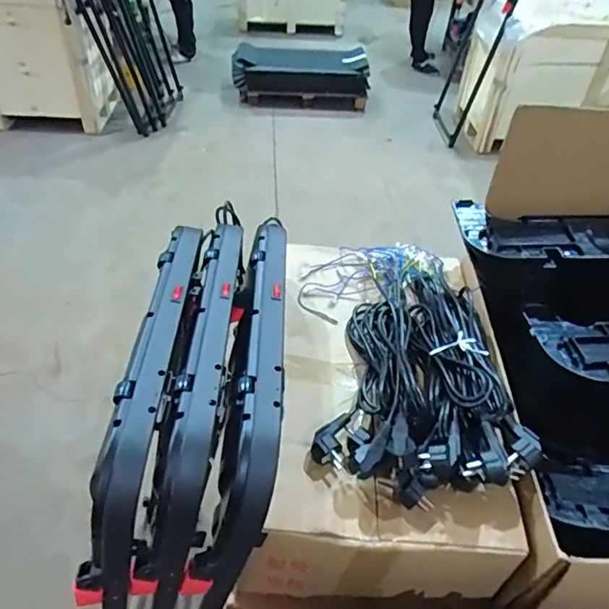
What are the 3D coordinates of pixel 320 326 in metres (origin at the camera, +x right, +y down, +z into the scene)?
(0.025, 0.036, 0.854)

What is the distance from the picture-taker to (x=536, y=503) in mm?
614

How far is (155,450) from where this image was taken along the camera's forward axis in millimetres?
559

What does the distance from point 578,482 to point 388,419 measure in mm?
289

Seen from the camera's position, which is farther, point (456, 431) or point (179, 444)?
point (456, 431)

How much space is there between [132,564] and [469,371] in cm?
47.4

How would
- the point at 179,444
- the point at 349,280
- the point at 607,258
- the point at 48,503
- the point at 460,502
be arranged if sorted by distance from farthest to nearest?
the point at 48,503
the point at 349,280
the point at 607,258
the point at 460,502
the point at 179,444

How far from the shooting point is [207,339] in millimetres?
633

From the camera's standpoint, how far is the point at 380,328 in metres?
0.83

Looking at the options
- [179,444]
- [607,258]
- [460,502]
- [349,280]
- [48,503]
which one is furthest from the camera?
[48,503]

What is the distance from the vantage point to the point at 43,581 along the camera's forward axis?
1378 mm

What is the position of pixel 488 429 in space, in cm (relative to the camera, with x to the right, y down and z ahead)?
(22.1, 15.1, 63.2)

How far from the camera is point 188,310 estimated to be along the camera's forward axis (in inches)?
26.79

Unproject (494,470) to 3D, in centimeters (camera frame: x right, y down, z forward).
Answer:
(21.2, 18.5, 58.8)

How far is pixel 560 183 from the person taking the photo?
35.65 inches

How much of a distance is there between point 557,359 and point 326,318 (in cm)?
34.7

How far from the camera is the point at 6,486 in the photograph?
1.58 metres

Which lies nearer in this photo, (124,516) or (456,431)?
(124,516)

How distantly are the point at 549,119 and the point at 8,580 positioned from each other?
1643 mm

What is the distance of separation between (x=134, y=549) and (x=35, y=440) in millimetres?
1291

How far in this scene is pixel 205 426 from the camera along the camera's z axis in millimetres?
559

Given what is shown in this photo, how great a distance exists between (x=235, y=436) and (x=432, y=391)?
0.27m

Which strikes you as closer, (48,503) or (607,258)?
(607,258)
